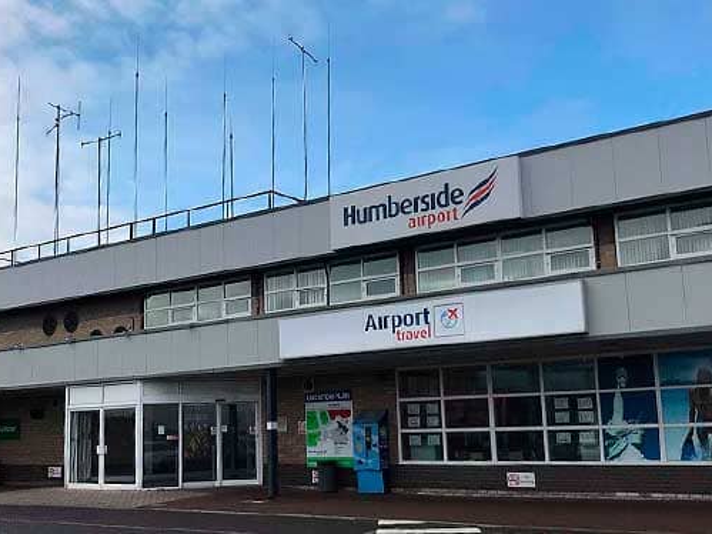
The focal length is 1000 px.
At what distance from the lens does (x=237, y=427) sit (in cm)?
2525

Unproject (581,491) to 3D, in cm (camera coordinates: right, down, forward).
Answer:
(435, 435, 1976)

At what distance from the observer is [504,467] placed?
68.2 feet

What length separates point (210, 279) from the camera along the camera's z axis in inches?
1009

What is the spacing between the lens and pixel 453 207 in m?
20.9

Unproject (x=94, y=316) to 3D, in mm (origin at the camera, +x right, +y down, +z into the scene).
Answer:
(-7395, 1396, 28049)

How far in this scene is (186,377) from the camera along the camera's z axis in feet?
79.8

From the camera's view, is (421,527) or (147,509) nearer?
(421,527)

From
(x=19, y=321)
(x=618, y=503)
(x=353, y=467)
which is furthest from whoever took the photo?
(x=19, y=321)

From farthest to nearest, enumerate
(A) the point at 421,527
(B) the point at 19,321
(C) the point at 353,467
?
1. (B) the point at 19,321
2. (C) the point at 353,467
3. (A) the point at 421,527

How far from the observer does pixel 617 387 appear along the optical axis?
19630 millimetres

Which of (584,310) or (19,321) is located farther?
(19,321)

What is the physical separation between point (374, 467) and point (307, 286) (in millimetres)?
4613

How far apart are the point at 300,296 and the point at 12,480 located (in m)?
11.6

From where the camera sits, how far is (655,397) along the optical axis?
62.9 ft

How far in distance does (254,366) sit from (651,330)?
8763 mm

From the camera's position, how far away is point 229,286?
25376 millimetres

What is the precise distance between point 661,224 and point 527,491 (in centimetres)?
588

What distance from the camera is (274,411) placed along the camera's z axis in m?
21.8

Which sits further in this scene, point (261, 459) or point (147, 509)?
point (261, 459)

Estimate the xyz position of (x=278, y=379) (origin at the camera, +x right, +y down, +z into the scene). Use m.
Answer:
(-1.90, 2.76, 24.65)

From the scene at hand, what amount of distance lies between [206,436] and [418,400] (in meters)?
5.85

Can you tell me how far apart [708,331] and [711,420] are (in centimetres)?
249
